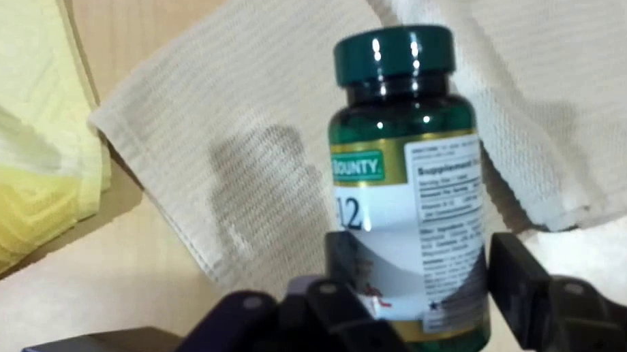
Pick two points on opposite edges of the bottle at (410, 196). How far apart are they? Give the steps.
True span ≈ 4.6 cm
Edges: (336, 204), (481, 189)
Apparent span = √((481 − 336)² + (204 − 189)²) = 146 px
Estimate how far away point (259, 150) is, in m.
0.292
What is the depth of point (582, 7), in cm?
29.8
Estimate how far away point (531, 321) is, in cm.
13.6
